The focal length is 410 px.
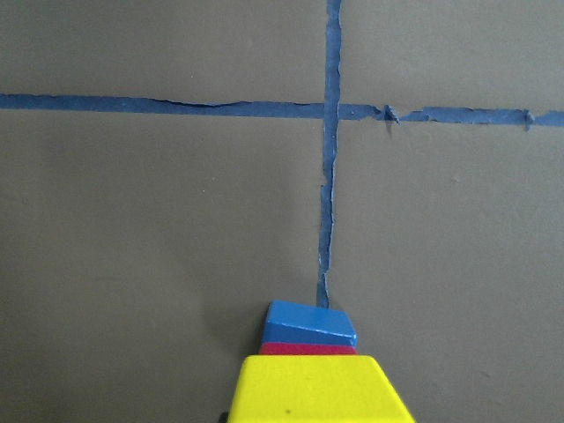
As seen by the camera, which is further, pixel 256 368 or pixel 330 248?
pixel 330 248

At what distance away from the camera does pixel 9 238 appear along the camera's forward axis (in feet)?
0.885

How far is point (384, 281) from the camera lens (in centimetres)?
26.6

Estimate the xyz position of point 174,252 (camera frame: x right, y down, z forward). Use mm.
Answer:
(-70, 25, 268)

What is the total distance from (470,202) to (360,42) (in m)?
0.124

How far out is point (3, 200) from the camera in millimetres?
269

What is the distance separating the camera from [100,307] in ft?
0.885

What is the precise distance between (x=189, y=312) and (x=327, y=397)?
15.6 cm

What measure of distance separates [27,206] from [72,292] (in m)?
0.064

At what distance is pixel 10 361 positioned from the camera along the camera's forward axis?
0.271 meters

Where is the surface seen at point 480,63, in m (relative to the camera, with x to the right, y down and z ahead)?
(0.127, -0.096, 0.261)

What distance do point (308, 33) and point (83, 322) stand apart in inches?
9.43

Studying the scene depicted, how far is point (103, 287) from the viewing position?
0.884 feet

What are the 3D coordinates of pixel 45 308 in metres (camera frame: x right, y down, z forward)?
(-0.157, 0.063, 0.270)

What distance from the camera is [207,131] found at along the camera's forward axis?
266 mm

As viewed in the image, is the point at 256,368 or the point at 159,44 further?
the point at 159,44

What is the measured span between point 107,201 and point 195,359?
119 mm

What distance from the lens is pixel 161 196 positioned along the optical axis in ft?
0.878

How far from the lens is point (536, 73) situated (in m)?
0.261

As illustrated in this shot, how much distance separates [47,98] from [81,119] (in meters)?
0.027
